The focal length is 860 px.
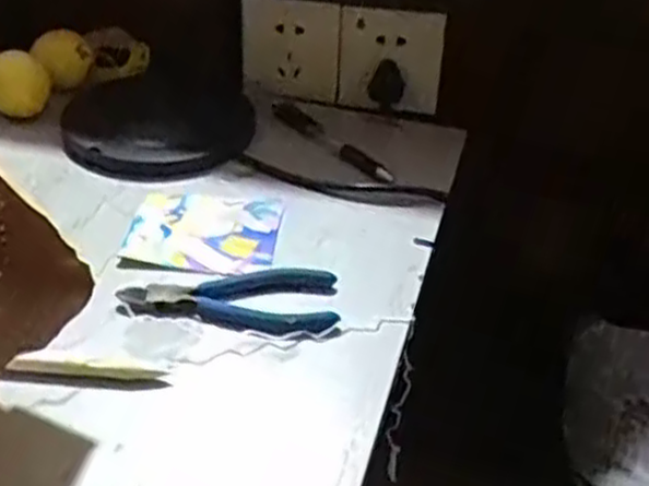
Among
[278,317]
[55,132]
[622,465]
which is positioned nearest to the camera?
[278,317]

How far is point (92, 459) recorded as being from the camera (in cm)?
41.1

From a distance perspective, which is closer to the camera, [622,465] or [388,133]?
[622,465]

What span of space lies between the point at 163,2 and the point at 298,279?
0.365 meters

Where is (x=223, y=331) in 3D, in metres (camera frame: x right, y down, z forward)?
(-0.057, 0.050, 0.486)

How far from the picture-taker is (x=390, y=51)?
0.751 meters

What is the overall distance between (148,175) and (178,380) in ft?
0.711

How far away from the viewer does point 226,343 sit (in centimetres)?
48.1

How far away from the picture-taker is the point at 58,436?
16.63 inches

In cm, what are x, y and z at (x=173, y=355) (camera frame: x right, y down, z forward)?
(-8.3, 6.2, 47.2)

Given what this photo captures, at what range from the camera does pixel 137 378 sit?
45.6 centimetres

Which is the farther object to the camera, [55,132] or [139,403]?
[55,132]

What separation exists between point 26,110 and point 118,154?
0.103 m

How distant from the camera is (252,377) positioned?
46.9 centimetres

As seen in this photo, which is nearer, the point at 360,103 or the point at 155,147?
the point at 155,147

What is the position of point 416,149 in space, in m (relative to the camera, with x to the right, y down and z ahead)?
(0.074, -0.075, 0.695)

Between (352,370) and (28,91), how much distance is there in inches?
14.55

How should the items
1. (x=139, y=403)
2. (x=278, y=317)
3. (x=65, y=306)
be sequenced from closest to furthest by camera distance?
1. (x=65, y=306)
2. (x=139, y=403)
3. (x=278, y=317)

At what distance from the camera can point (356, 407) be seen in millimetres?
456

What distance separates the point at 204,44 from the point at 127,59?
0.258ft

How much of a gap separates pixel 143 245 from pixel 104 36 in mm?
308

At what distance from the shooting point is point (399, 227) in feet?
1.940

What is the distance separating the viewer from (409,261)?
1.828ft
